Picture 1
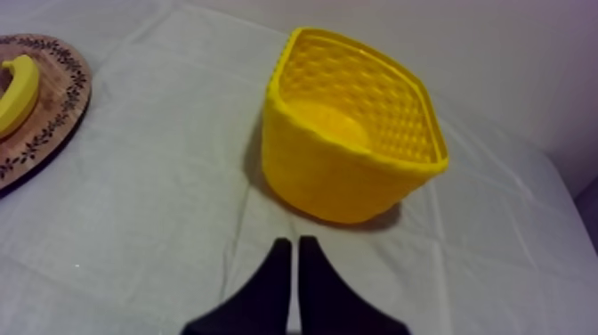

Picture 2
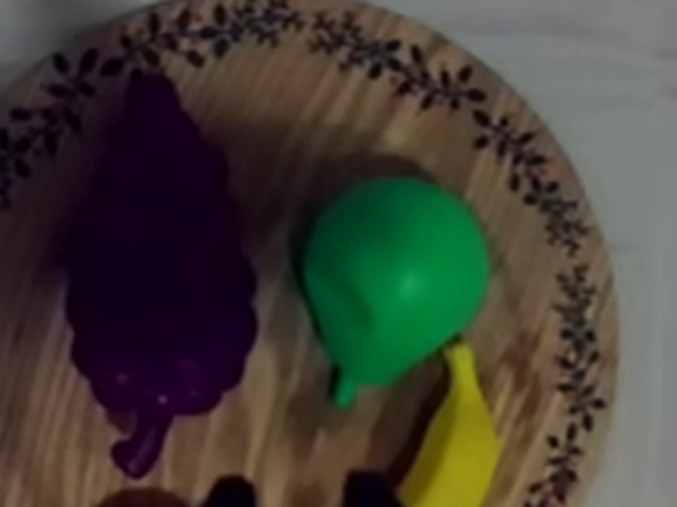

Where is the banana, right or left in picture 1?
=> Left.
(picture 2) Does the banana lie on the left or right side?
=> Right.
